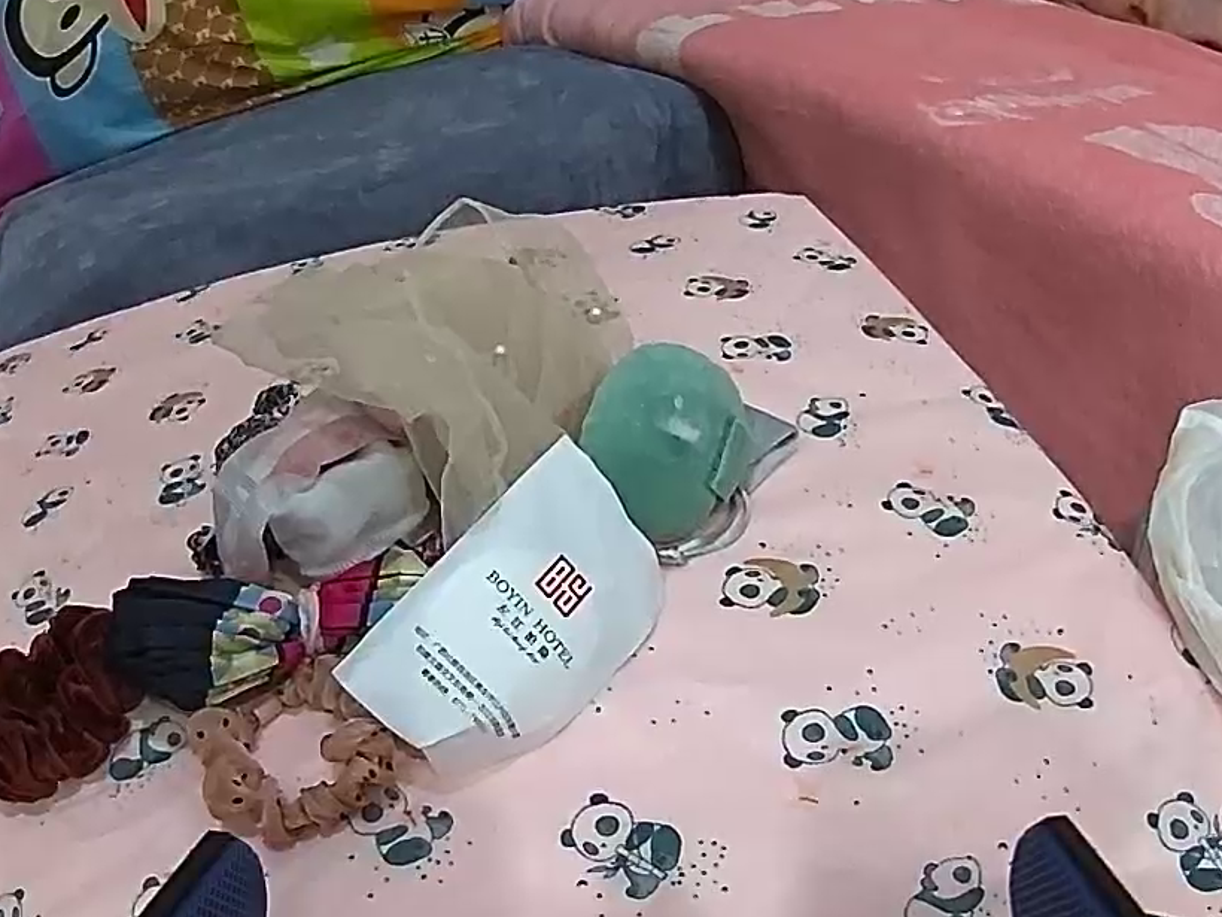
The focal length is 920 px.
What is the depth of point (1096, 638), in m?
0.29
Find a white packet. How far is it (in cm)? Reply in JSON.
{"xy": [532, 612], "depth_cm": 28.3}
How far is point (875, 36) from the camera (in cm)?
77.0
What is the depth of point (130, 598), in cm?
28.2
